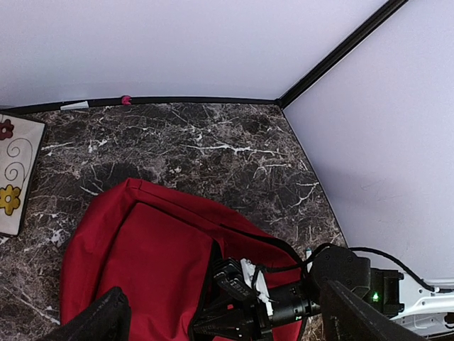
If you kept only the pixel columns with index above width / 2, would the flowered tray seen at (21, 134) still be visible?
no

Scanning the photo from its left edge to its right, does the centre come after or before the bag seen at (149, 239)?
after

